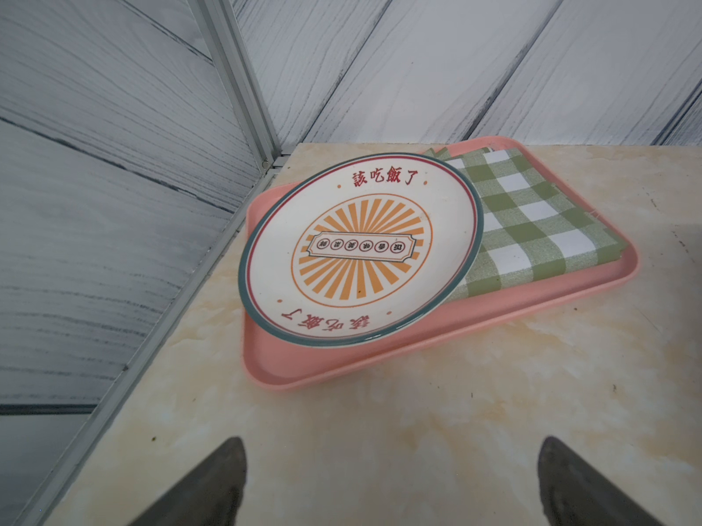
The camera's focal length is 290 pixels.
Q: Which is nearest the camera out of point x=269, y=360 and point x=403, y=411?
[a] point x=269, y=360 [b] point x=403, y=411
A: b
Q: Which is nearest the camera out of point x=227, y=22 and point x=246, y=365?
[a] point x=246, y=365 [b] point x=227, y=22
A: a
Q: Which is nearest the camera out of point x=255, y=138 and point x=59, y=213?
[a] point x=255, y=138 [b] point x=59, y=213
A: b
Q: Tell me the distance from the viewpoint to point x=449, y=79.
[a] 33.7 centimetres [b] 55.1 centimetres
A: a
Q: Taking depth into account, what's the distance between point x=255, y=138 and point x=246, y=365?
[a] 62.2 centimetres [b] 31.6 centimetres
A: b
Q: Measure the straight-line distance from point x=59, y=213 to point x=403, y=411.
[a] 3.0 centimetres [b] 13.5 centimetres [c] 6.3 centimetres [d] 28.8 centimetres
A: d
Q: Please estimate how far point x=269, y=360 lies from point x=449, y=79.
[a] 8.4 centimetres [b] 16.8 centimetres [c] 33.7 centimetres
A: c
